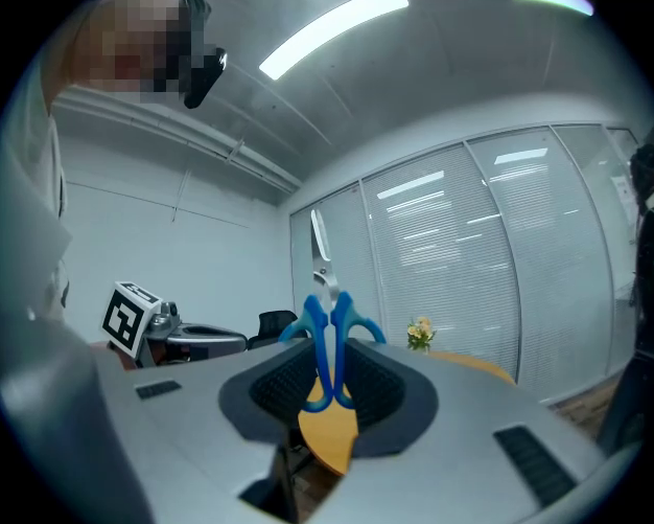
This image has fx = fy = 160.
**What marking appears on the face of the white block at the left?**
It bears a black-and-white square pattern resembling a fiducial marker.

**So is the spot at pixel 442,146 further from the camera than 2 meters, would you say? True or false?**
false

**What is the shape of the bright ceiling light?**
A long, narrow strip

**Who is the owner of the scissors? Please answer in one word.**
Unknown

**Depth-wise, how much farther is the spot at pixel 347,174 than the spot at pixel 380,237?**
roughly 0.29 meters

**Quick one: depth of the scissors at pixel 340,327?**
roughly 0.11 meters

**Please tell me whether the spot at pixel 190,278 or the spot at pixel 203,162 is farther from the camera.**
the spot at pixel 203,162

